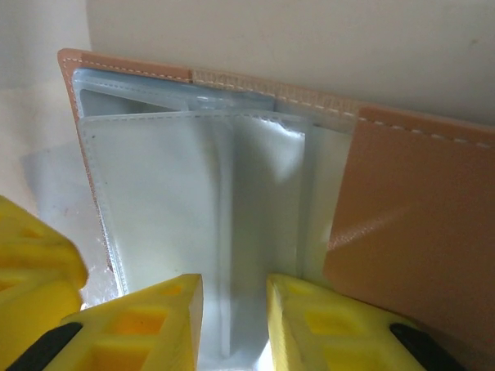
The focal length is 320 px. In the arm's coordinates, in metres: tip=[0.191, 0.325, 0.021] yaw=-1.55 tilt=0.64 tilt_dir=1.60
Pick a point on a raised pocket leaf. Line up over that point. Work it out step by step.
Raised pocket leaf: pixel (227, 224)
Going straight down, the gripper lands at: (236, 288)
Error right in the image: about -0.004 m
Error up in the image: about 0.022 m
Image right, in the arm's axes = (cos(yaw), sin(yaw)) = (cos(-1.55), sin(-1.55)) = (0.021, -1.000)
Image up, in the arm's axes = (-sin(yaw), cos(yaw)) = (1.000, 0.021)
Move = error right * image right + error up * image up = -0.004 * (0.021, -1.000) + 0.022 * (1.000, 0.021) = (0.022, 0.004) m
Goal = tip + move = (0.191, 0.325) + (0.022, 0.004) = (0.213, 0.329) m
Length of the move = sqrt(0.022^2 + 0.004^2) = 0.022 m
Already lined up (within 0.02 m)? 0.022 >= 0.02, so no
